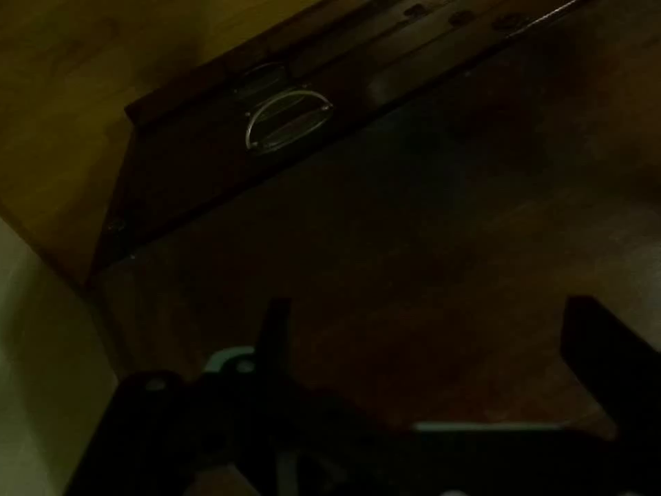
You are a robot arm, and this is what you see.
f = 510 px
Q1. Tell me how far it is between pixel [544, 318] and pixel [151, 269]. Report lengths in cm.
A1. About 37 centimetres

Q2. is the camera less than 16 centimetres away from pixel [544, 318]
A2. No

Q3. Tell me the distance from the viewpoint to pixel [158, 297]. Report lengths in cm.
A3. About 50 centimetres

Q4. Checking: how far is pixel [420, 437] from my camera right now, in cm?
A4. About 9 centimetres

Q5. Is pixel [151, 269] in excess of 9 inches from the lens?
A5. Yes

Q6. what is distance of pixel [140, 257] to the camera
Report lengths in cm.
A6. About 52 centimetres

